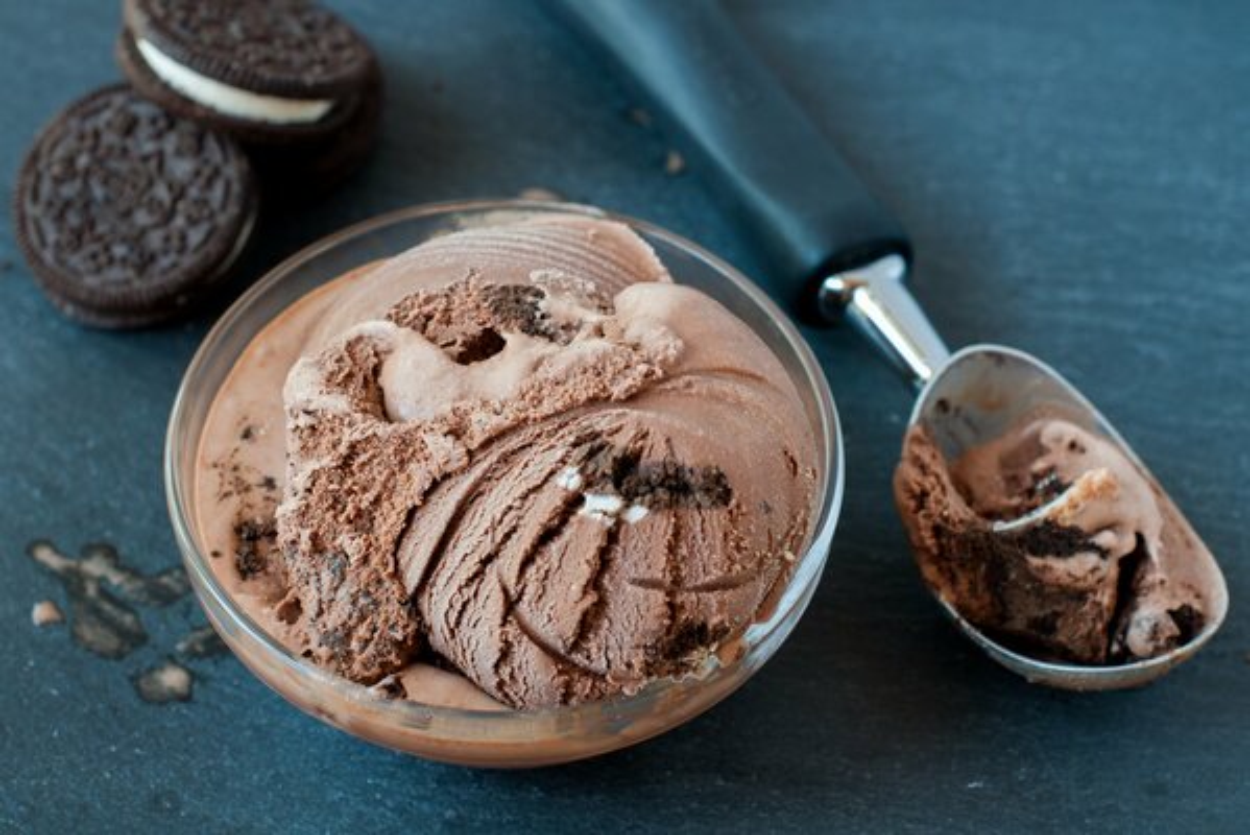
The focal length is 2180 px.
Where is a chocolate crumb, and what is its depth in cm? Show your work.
Pixel: (656, 481)
Edges: (585, 468), (731, 493)
Size in the image = √((731 − 585)² + (493 − 468)²) = 148 px
Physical size ≈ 2.3 cm
Depth = focal length × physical size / size in the image = 2180 × 2.3 / 148 = 33.9 cm
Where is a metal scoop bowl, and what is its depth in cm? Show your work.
Pixel: (988, 414)
Edges: (871, 264), (1167, 669)
Size in the image = √((1167 − 871)² + (669 − 264)²) = 502 px
Physical size ≈ 9.4 cm
Depth = focal length × physical size / size in the image = 2180 × 9.4 / 502 = 40.8 cm
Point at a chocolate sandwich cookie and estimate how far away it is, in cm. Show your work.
Pixel: (130, 209)
Edges: (17, 232), (253, 184)
Size in the image = √((253 − 17)² + (232 − 184)²) = 241 px
Physical size ≈ 4.8 cm
Depth = focal length × physical size / size in the image = 2180 × 4.8 / 241 = 43.4 cm
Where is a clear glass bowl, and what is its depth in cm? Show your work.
Pixel: (447, 721)
Edges: (165, 445), (810, 583)
Size in the image = √((810 − 165)² + (583 − 445)²) = 660 px
Physical size ≈ 10.5 cm
Depth = focal length × physical size / size in the image = 2180 × 10.5 / 660 = 34.7 cm
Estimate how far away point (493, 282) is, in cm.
35.8
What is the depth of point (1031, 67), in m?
0.49
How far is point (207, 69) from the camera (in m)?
0.43
